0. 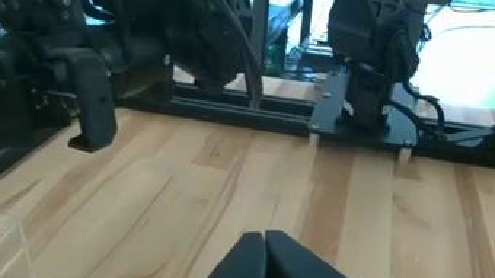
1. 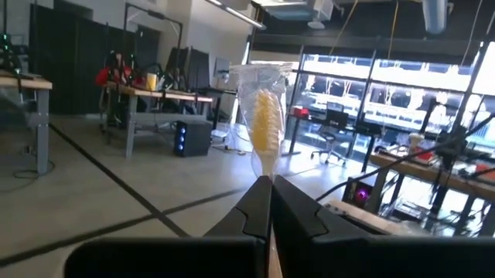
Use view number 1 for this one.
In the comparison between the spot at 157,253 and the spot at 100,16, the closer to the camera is the spot at 157,253.
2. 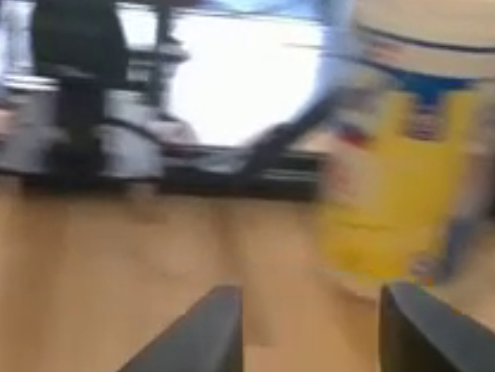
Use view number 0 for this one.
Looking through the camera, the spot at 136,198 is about forty-six centimetres away.
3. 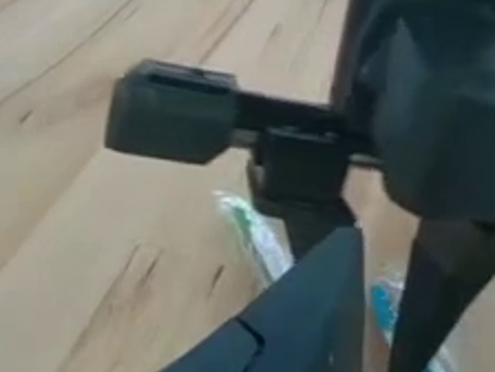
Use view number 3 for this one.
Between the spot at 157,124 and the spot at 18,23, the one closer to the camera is the spot at 157,124.
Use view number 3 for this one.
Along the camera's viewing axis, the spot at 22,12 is forty-five centimetres out.
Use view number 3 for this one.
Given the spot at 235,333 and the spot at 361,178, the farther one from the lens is the spot at 361,178.
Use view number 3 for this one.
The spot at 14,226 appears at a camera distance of thirty-two centimetres.
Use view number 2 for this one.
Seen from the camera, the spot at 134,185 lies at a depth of sixty-three centimetres.
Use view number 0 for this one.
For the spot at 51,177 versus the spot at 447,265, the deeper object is the spot at 51,177.
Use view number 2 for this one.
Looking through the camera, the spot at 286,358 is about forty-five centimetres away.
